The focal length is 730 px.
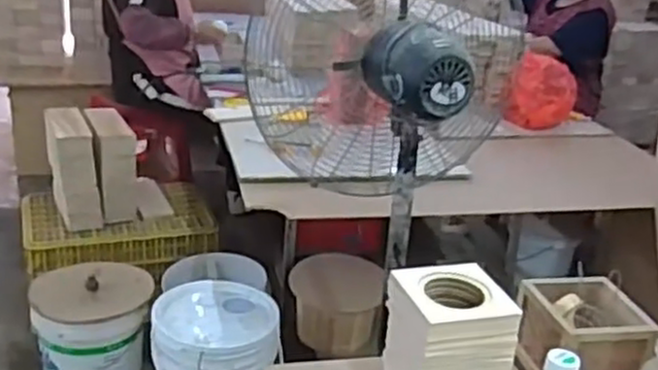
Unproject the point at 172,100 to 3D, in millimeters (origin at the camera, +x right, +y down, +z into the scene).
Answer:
(-577, -310, 2707)

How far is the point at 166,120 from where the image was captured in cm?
278.9

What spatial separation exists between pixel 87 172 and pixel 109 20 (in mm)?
774

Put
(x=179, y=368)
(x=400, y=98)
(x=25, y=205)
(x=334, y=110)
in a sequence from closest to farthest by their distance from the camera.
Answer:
(x=400, y=98) < (x=179, y=368) < (x=334, y=110) < (x=25, y=205)

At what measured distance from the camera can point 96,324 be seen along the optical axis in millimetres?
1849

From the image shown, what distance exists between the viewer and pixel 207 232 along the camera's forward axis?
232.6 cm

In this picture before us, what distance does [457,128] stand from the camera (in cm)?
156.0

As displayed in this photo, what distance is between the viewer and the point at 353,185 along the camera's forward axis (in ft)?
4.801

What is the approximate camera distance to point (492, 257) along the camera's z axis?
2.903 metres

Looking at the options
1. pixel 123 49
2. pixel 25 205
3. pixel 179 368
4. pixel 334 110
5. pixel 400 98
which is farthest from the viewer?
pixel 123 49

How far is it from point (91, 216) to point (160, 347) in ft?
2.320

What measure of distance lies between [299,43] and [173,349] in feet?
4.229

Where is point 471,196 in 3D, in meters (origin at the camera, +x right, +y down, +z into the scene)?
(0.459, 0.038, 2.374)

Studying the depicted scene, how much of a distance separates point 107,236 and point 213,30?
0.797 m

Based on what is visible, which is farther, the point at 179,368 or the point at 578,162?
the point at 578,162

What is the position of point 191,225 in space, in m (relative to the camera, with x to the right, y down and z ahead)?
(-0.443, 0.132, 2.362)

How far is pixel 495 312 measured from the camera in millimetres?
907

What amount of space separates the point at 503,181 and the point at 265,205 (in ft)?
3.140

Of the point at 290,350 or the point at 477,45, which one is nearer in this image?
the point at 290,350

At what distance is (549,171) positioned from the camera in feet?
7.406

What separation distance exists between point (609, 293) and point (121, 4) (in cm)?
199.9

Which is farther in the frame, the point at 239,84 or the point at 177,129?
the point at 177,129

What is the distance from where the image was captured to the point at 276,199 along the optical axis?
1.674 m
